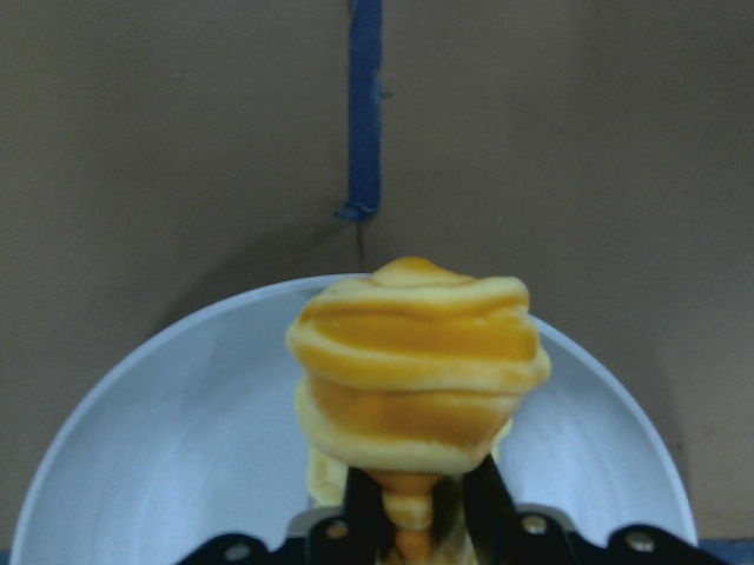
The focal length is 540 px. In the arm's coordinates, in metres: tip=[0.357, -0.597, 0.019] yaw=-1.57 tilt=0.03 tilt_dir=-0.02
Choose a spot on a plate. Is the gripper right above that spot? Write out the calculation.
Plate: pixel (182, 452)
Spot straight below the gripper: (421, 483)
Error right in the image ≈ -0.078 m
Error up in the image ≈ 0.002 m
Image right, in the arm's axes = (cos(yaw), sin(yaw)) = (cos(-1.57), sin(-1.57)) = (0.001, -1.000)
Image up, in the arm's axes = (-sin(yaw), cos(yaw)) = (1.000, 0.001)
Move = error right × image right + error up × image up = -0.078 × (0.001, -1.000) + 0.002 × (1.000, 0.001) = (0.002, 0.078) m
New position = tip + move = (0.357, -0.597) + (0.002, 0.078) = (0.359, -0.519) m
Distance to move = √(0.002² + 0.078²) = 0.078 m
Lined up (within 0.02 m)? 0.078 ≥ 0.02, so no
